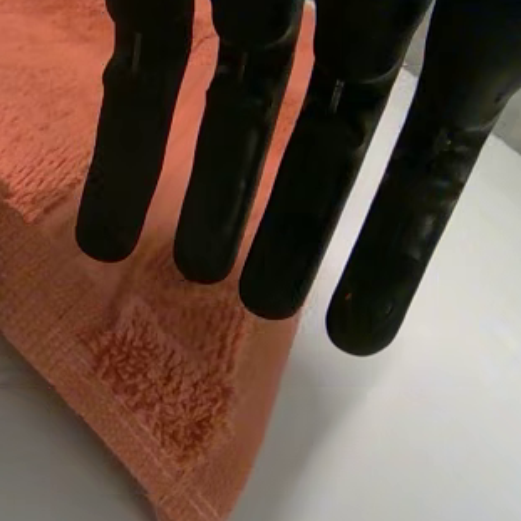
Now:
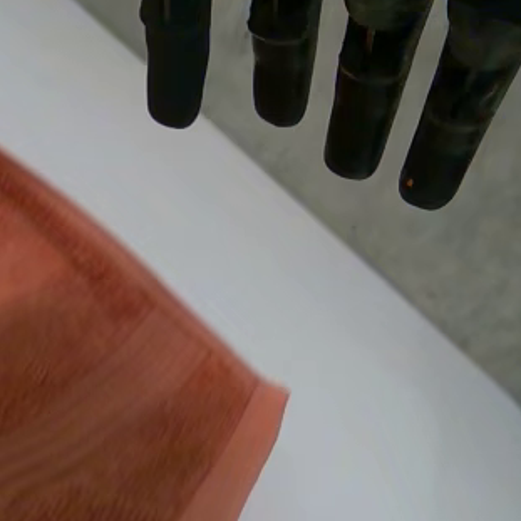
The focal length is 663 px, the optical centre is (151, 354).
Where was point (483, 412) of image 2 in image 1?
out of view
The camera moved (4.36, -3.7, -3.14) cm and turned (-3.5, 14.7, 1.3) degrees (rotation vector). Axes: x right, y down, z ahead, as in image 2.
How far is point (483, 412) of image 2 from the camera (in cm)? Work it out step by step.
Match in image 1: out of view, so can't triangulate
Estimated depth ≈ 52.8 cm
